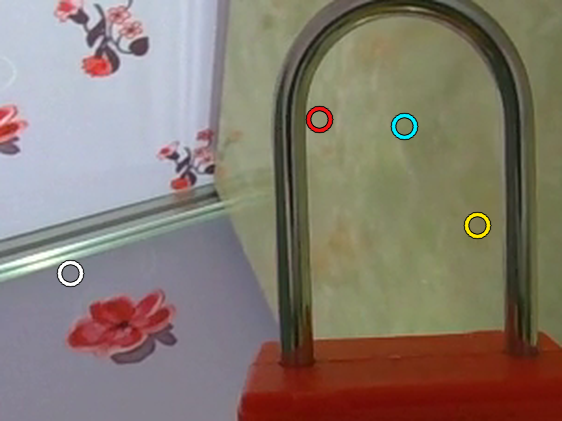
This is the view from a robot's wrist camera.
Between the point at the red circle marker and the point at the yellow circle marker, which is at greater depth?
The point at the red circle marker
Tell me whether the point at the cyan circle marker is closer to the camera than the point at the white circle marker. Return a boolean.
True
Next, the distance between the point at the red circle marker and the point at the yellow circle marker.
7.3 inches
